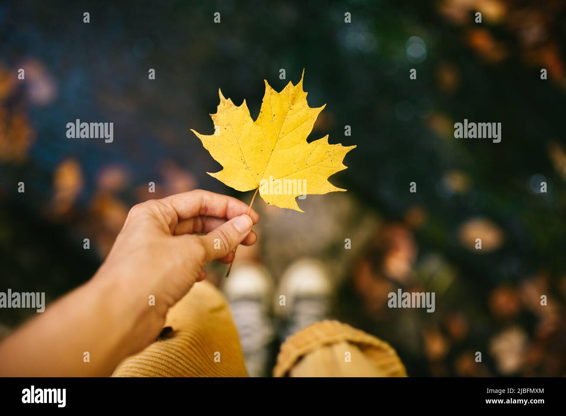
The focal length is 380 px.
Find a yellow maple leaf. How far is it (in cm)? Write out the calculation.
Pixel: (273, 148)
Edge pixels: (190, 129), (338, 171)
Apparent size = √((338 − 190)² + (171 − 129)²) = 154 px
Real size ≈ 11.5 cm
Distance = focal length × real size / apparent size = 380 × 11.5 / 154 = 28.4 cm
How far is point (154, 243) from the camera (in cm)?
24.7
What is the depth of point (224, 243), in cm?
27.7
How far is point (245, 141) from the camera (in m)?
0.282
